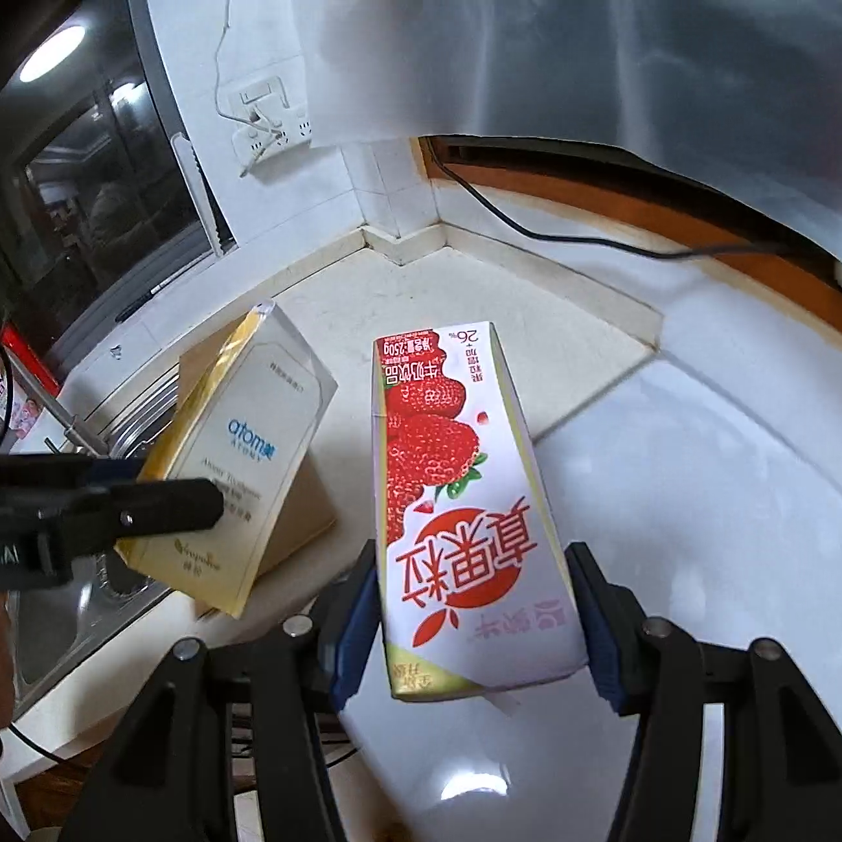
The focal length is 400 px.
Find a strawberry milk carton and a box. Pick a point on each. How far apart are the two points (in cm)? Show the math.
Strawberry milk carton: pixel (473, 574), depth ≈ 10.0 cm
Box: pixel (242, 431), depth ≈ 13.7 cm
Offset in the image plane ≈ 9.9 cm
Depth offset = 13.7 - 10.0 = 3.7 cm
Distance = √(offset in the image plane² + depth offset²) = √(9.9² + 3.7²) = 10.6 cm
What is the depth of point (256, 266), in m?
0.562
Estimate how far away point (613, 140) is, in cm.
20.2
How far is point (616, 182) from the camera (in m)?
0.277
